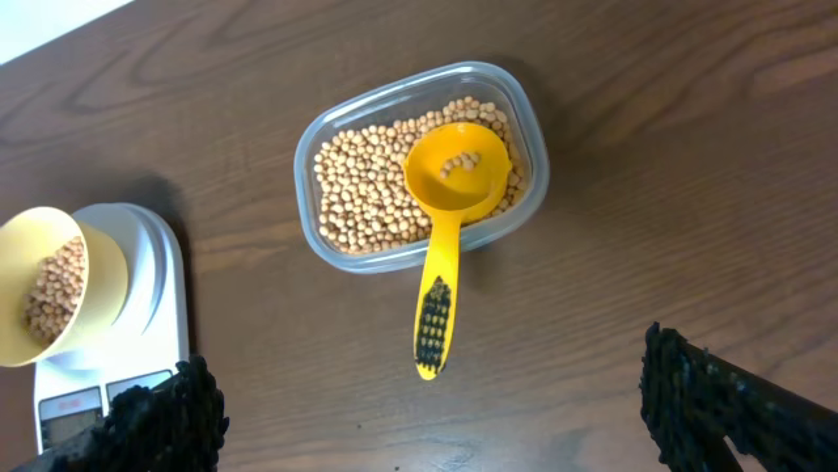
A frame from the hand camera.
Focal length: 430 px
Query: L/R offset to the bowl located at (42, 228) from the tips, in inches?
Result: 12.0 inches to the left.
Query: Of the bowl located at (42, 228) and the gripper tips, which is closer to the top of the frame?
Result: The bowl located at (42, 228).
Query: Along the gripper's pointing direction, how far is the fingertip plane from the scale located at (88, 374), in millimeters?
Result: 200 millimeters.
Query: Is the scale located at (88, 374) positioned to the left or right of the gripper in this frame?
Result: Left.
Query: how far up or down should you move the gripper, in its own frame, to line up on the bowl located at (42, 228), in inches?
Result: 2.6 inches down.
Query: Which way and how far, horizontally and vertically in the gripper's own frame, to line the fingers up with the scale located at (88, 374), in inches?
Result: 10.9 inches to the left and 7.2 inches down.
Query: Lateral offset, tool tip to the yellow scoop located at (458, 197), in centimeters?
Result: 2.7 centimeters to the right.
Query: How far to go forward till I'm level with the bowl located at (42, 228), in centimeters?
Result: 23.9 centimeters.
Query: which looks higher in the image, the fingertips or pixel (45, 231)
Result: Pixel (45, 231).
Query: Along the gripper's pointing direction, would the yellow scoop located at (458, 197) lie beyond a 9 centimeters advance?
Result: Yes.
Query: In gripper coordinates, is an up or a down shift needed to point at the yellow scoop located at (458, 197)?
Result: Down.
